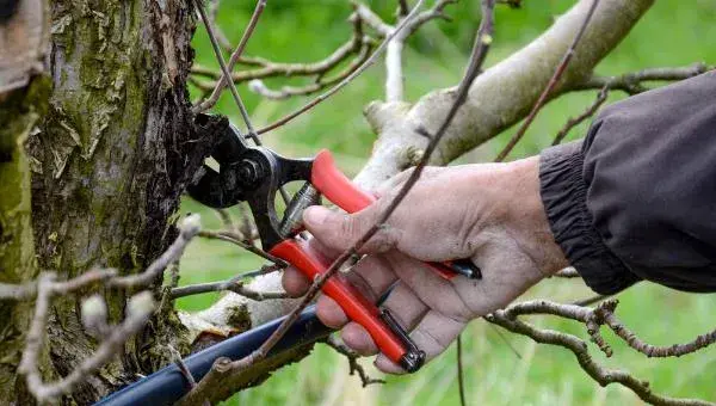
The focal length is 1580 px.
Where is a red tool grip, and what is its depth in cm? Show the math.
Location: (350, 195)
Endpoints: (313, 164), (450, 278)
Span in pixels = √((450 - 313)² + (278 - 164)²) = 178 px
Actual span ≈ 11.5 cm
Depth = focal length · actual span / span in pixels = 1580 · 11.5 / 178 = 102.1 cm
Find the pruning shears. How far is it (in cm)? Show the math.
Location: (282, 232)
Endpoints: (198, 122), (423, 351)
Span in pixels = √((423 - 198)² + (351 - 122)²) = 321 px
Actual span ≈ 20.6 cm
Depth = focal length · actual span / span in pixels = 1580 · 20.6 / 321 = 101.4 cm
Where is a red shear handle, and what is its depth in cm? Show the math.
Location: (349, 302)
Endpoints: (282, 241), (419, 367)
Span in pixels = √((419 - 282)² + (367 - 241)²) = 186 px
Actual span ≈ 12.0 cm
Depth = focal length · actual span / span in pixels = 1580 · 12.0 / 186 = 101.9 cm
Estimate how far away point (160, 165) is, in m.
0.93
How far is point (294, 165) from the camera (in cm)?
102.1
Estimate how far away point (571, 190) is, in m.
0.97
